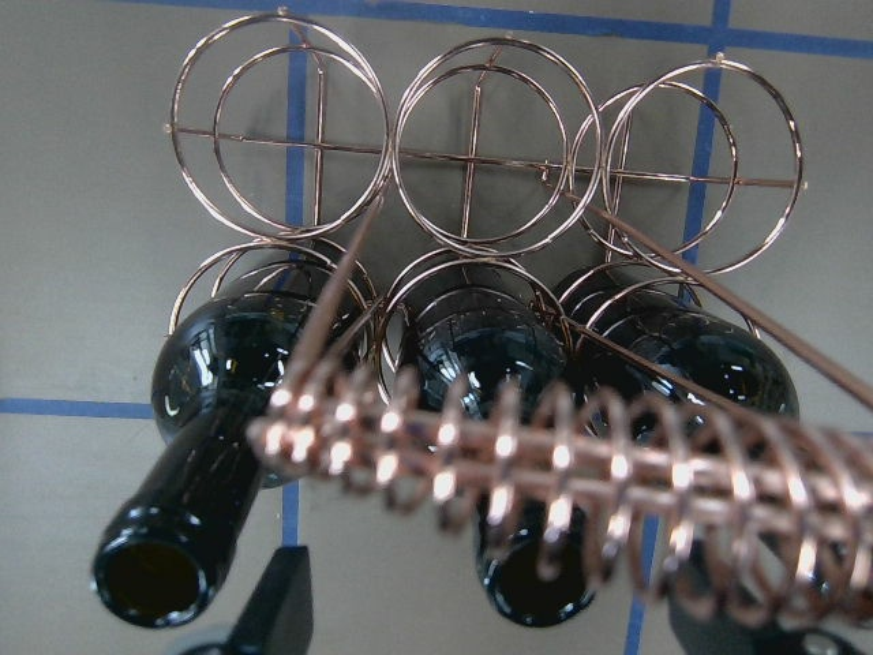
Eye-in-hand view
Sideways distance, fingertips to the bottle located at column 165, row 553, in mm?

left 69 millimetres

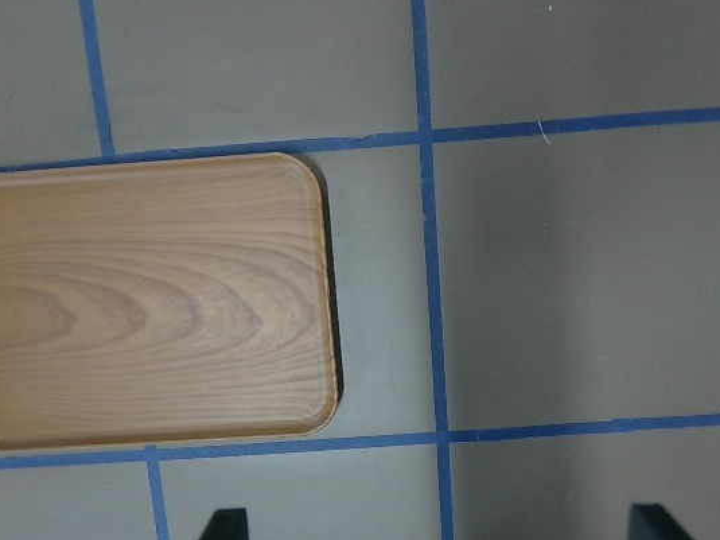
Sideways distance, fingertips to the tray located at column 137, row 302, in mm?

left 207 millimetres

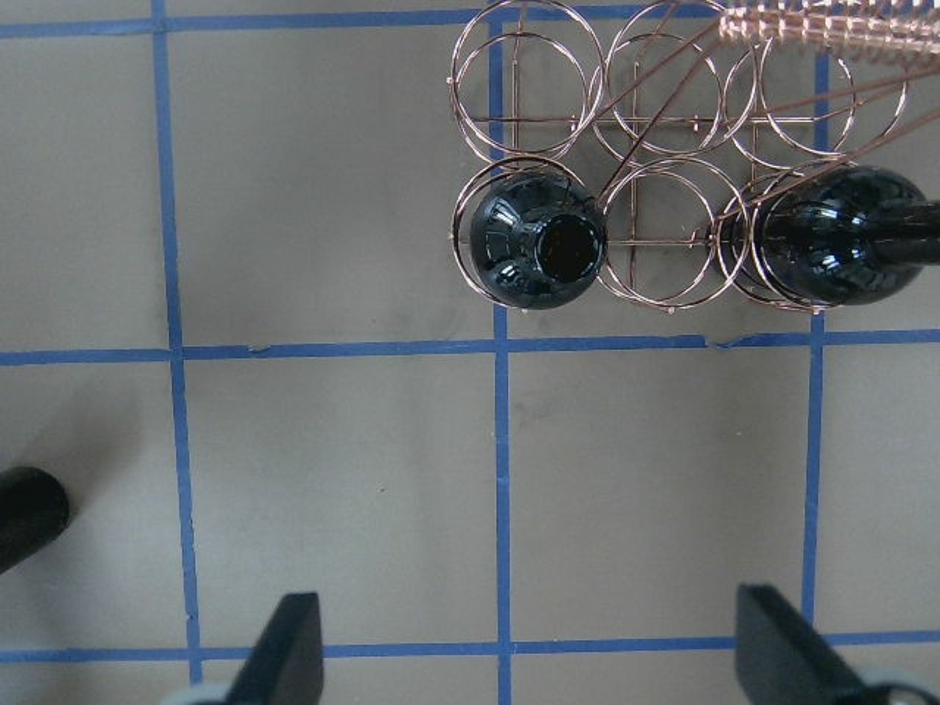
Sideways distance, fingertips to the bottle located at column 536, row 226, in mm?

right 12 millimetres

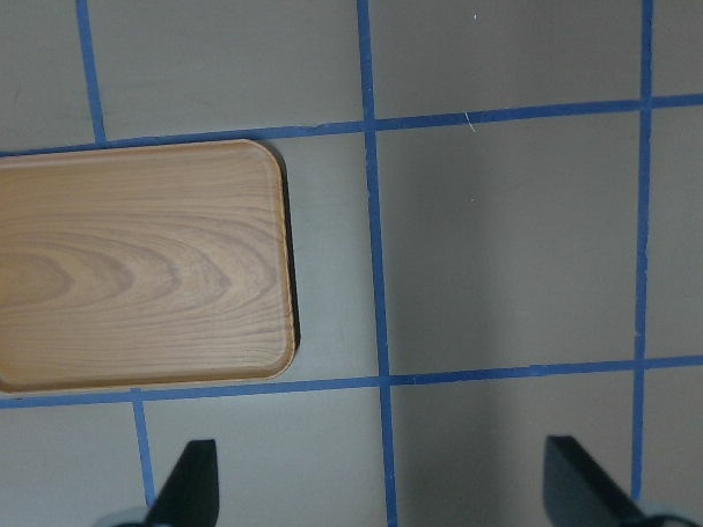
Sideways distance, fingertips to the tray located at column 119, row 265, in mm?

left 212 millimetres

